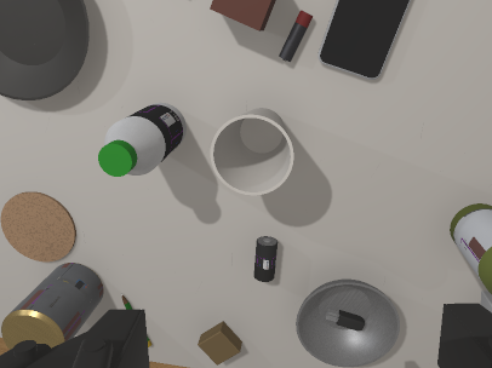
How much do I need to move up or down, in my own frame, to center the gripper on the bottle at (142, 141) (centimetres)?

up by 1.2 cm

After going 30 cm forward, am I still short of the battery at (265, 258)?
A. No
B. Yes

B

would 80 cm of forward travel leave the gripper short of the phone
A. Yes
B. No

B

Given the gripper's current pointing direction, how far ahead of the fingertips is the surface at (373, 3)?
A. 59.0 cm
B. 35.3 cm

B

Give me the fingertip distance to the cup.
A. 38.2 cm
B. 26.1 cm

A

Sideways adjustment for the bottle at (142, 141)?
A. left by 11.3 cm
B. right by 11.3 cm

A

Looking at this photo, what's the depth of the battery at (296, 35)?
A. 22.1 cm
B. 11.1 cm
C. 44.0 cm

C

Please say distance from gripper finger tip until the surface at (467, 256).
A. 59.6 cm
B. 89.0 cm
C. 26.7 cm
D. 39.9 cm

D

